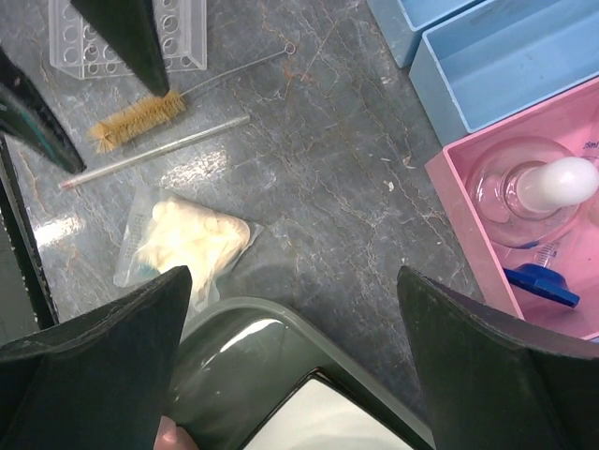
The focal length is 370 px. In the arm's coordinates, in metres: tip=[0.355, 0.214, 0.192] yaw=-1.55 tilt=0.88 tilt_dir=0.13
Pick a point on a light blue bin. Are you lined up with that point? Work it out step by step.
Light blue bin: at (506, 55)
Going straight down, the gripper lands at: (320, 251)
Offset right in the image ≈ 0.153 m
Offset up in the image ≈ 0.161 m
Image right, in the arm's axes = (cos(yaw), sin(yaw)) = (cos(-1.55), sin(-1.55)) = (0.021, -1.000)
Image up, in the arm's axes = (-sin(yaw), cos(yaw)) = (1.000, 0.021)
Move = offset right × image right + offset up × image up = 0.153 × (0.021, -1.000) + 0.161 × (1.000, 0.021) = (0.164, -0.150) m
Goal = tip + move = (0.355, 0.214) + (0.164, -0.150) = (0.519, 0.064) m
Length of the move = √(0.164² + (-0.150)²) = 0.222 m
Lined up (within 0.02 m)? 0.222 ≥ 0.02, so no
